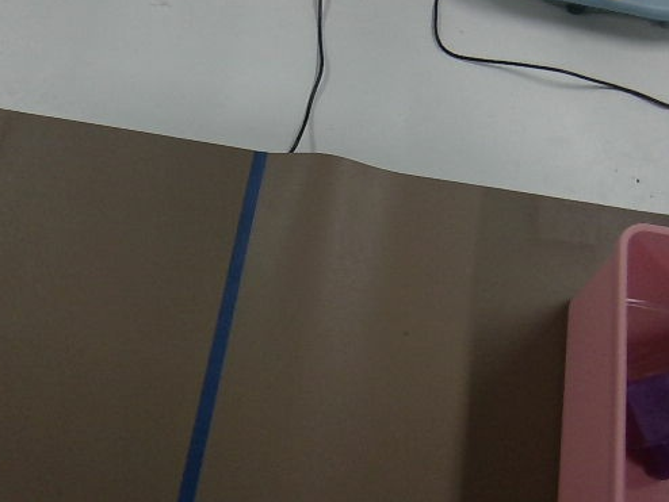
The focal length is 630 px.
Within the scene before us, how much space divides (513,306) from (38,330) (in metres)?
0.31

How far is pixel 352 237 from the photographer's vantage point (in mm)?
437

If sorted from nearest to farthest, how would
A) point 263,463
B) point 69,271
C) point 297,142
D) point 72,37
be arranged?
point 263,463, point 69,271, point 297,142, point 72,37

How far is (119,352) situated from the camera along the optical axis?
0.41 meters

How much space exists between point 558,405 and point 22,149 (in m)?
0.41

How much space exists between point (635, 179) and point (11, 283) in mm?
518

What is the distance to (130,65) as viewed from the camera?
610mm

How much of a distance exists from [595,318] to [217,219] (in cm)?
25.1

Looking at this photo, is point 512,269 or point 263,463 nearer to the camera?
point 263,463

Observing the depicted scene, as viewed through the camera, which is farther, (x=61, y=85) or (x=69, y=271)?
(x=61, y=85)

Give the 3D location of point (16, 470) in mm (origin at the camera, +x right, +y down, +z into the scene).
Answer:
(-195, 135, 380)

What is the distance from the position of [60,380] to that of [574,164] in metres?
0.46

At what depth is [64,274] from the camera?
1.391 ft

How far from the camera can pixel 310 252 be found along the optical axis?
1.419 ft

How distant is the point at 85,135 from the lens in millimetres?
460

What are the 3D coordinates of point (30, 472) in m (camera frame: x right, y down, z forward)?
(-0.186, 0.136, 0.379)

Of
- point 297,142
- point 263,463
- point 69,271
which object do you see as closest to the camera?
point 263,463

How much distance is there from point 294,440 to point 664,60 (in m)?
0.51

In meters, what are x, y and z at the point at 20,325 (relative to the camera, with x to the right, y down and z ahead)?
(-0.207, 0.049, 0.411)

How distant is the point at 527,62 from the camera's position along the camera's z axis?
0.61 meters

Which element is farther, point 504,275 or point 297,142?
point 297,142

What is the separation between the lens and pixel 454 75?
1.998 feet

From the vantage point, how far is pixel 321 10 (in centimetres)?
63.4
